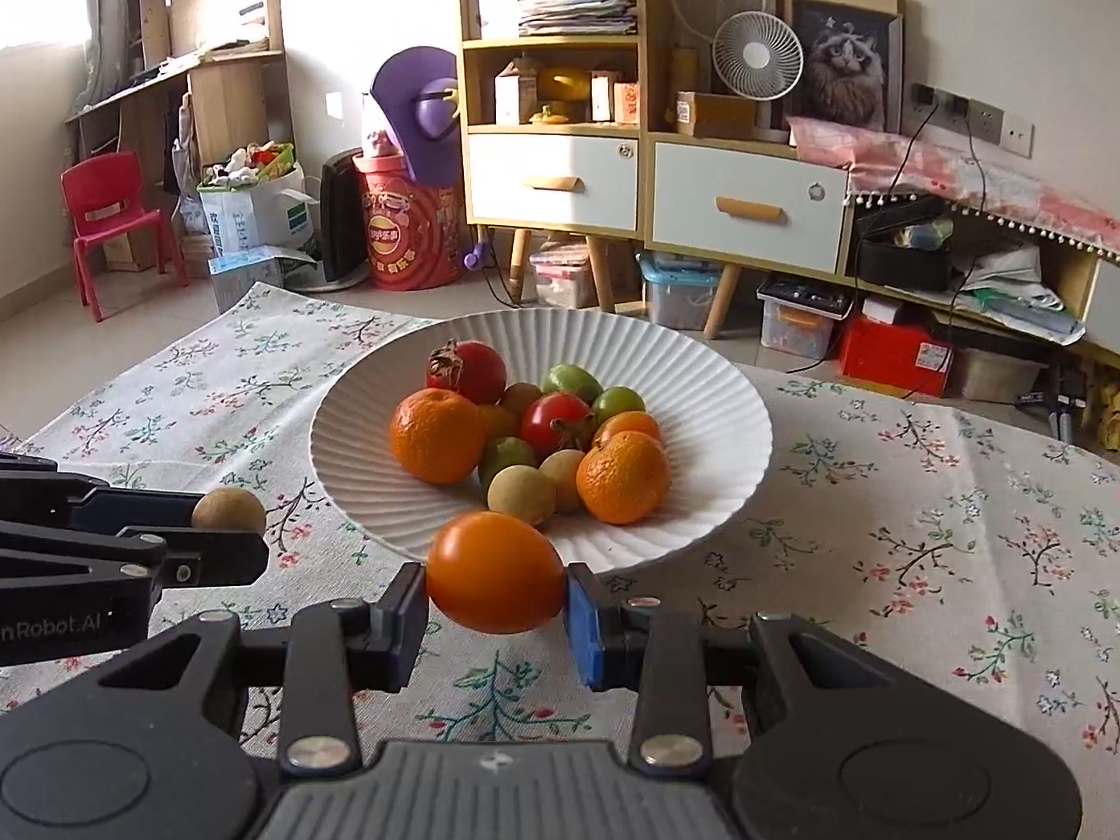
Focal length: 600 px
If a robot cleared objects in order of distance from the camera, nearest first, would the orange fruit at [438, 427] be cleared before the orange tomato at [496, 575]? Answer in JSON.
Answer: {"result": "no"}
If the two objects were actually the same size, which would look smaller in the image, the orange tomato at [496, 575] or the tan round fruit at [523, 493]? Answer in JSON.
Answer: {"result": "the tan round fruit"}
